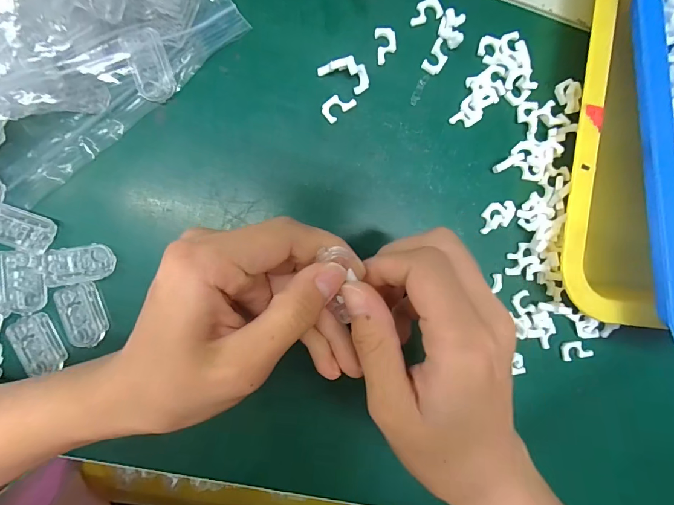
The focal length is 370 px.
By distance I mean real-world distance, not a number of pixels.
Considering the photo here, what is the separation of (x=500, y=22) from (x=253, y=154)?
0.605ft

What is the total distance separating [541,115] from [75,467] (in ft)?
1.599

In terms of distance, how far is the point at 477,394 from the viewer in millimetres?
132

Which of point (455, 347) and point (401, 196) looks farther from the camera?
point (401, 196)

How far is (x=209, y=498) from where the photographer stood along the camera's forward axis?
34.6 centimetres

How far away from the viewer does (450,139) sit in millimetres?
242

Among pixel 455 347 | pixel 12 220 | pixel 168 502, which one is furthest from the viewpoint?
pixel 168 502

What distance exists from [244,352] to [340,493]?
0.163 metres

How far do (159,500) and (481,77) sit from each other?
1.431 feet

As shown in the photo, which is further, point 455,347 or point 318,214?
point 318,214

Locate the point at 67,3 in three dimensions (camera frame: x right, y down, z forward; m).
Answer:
(-0.128, -0.118, 0.173)

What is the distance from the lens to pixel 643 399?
10.56 inches

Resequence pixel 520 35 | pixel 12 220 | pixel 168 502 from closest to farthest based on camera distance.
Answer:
1. pixel 12 220
2. pixel 520 35
3. pixel 168 502

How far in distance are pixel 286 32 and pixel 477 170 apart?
151mm

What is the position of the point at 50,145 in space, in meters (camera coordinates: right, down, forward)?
(-0.167, -0.062, 0.213)

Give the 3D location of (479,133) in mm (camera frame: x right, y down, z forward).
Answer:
(95, -80, 244)

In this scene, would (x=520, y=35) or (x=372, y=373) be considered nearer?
(x=372, y=373)

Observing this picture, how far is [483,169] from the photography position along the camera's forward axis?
0.247m

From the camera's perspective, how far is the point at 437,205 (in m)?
0.243

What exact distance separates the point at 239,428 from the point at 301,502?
206 millimetres

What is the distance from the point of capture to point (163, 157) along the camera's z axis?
0.222 meters

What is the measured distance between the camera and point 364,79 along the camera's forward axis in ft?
0.756

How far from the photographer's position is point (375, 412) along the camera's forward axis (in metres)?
0.151
